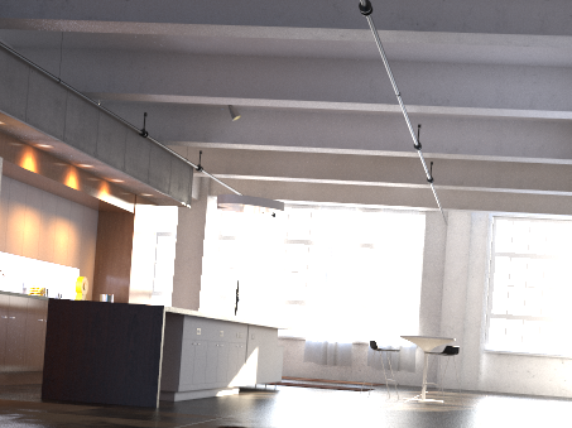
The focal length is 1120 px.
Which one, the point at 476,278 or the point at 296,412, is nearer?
the point at 296,412

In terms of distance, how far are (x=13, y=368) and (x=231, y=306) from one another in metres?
9.68

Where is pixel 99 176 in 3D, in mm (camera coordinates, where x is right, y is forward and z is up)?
(-2446, 14966, 481)

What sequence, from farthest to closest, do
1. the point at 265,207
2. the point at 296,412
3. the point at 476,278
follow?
the point at 476,278 → the point at 265,207 → the point at 296,412

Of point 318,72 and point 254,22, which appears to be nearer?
point 254,22

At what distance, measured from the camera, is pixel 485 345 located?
23641mm

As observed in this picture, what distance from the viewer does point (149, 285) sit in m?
17.3

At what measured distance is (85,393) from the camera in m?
10.6

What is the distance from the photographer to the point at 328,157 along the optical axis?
18.8 m

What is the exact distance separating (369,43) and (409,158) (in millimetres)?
6450

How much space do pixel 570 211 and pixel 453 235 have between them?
136 inches

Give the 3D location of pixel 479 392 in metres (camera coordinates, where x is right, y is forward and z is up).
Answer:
(3.95, 22.45, -3.62)

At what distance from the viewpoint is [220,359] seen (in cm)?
1324

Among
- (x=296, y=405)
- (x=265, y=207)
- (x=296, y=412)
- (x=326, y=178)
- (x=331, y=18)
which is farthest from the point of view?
(x=326, y=178)

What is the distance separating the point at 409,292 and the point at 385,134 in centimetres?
861

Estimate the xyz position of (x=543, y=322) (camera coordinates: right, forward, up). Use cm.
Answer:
(549, 2349, -230)

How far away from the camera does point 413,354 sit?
23.4 meters

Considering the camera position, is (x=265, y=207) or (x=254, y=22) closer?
(x=254, y=22)

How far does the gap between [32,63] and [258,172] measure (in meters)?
7.82

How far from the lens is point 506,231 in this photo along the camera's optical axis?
78.4 ft

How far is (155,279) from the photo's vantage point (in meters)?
25.0

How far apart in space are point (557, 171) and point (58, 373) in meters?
10.1

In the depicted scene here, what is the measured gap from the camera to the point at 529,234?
78.1 feet
